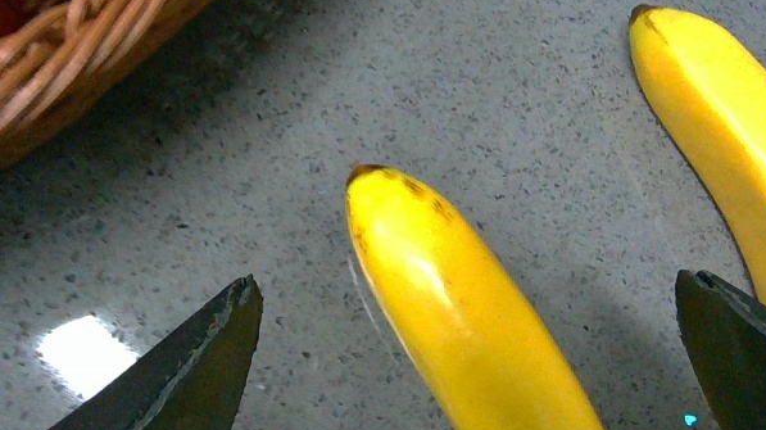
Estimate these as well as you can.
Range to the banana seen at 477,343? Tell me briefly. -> Roughly 13.7 cm from the viewpoint.
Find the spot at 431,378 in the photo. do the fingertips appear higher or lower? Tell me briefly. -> In the photo, the fingertips appear higher than the spot at 431,378.
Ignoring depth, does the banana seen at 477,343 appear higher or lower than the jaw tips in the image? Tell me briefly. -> In the image, the banana seen at 477,343 appears lower than the jaw tips.
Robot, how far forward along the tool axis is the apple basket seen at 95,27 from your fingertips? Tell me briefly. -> Close to 5.3 cm.
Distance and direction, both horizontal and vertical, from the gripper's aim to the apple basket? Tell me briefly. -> It needs 8.8 cm left and 3.8 cm up.
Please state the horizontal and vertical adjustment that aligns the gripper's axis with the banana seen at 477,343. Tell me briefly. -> Shift 1.0 cm right and 3.7 cm down.
